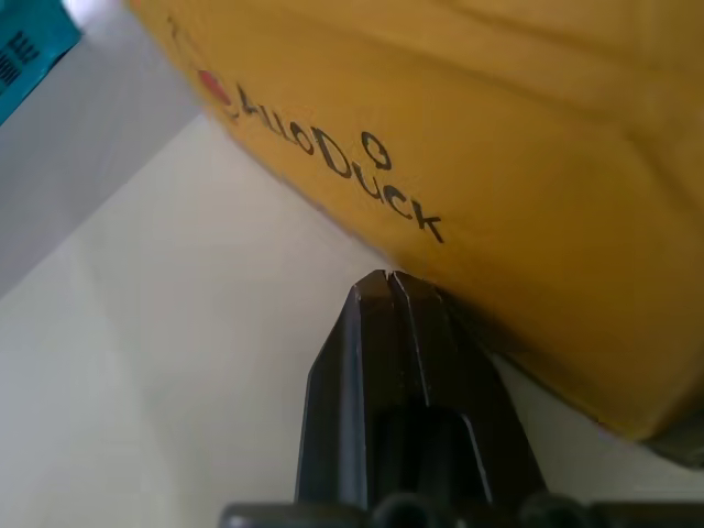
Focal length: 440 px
(1) How far off is the surface at (x=548, y=411) from whoever took this picture? Answer in inches. Roughly is fine.
Solution: 3 inches
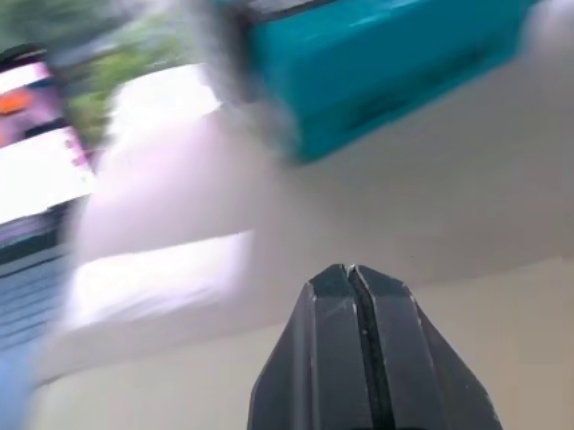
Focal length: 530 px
(2) How far off is the surface at (x=10, y=247) from whoever took this picture? Answer in inches. Roughly is fine.
Solution: 21 inches
